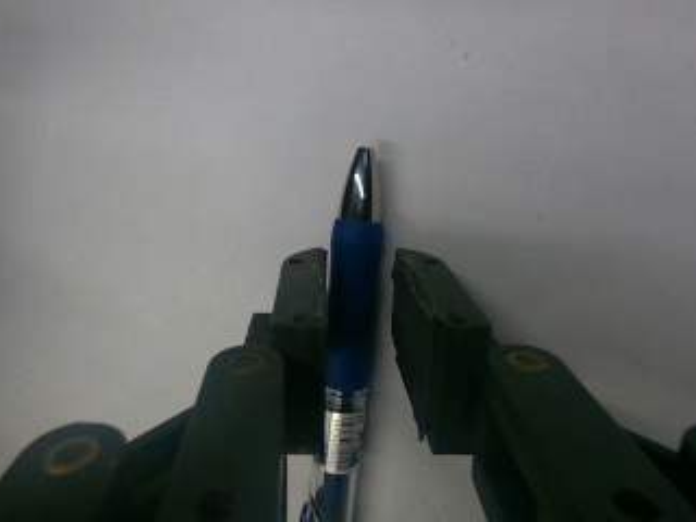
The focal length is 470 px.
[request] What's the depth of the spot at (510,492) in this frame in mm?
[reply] around 63 mm
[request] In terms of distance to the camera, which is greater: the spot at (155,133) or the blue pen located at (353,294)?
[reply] the spot at (155,133)
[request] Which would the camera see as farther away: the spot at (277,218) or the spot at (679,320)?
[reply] the spot at (277,218)
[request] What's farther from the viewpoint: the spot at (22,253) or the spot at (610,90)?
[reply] the spot at (22,253)
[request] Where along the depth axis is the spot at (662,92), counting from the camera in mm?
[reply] around 84 mm
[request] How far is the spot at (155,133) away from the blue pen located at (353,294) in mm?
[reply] around 87 mm
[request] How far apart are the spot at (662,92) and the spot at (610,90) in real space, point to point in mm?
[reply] around 8 mm
